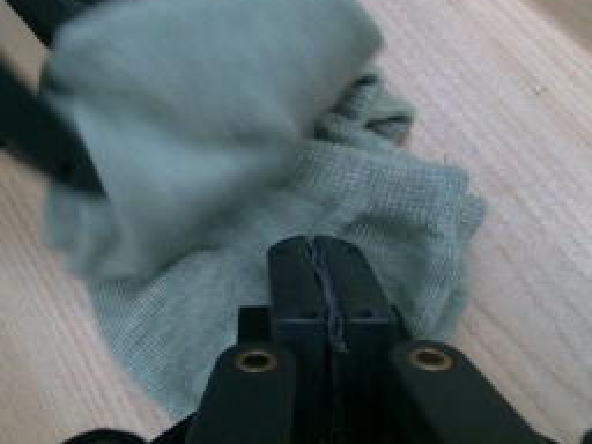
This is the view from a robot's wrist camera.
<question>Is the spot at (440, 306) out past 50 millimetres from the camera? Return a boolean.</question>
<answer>True</answer>
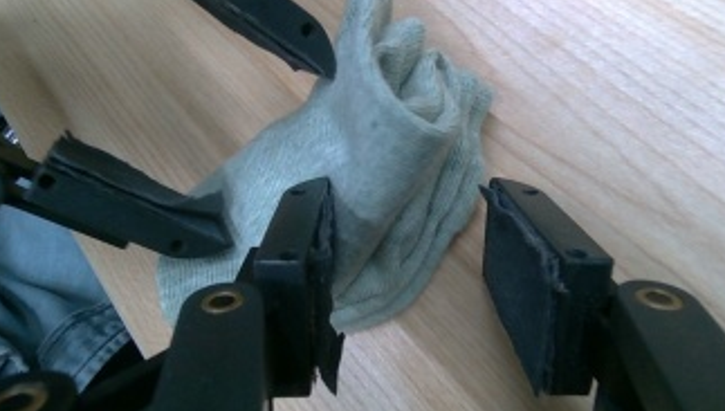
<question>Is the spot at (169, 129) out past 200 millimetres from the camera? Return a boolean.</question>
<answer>False</answer>
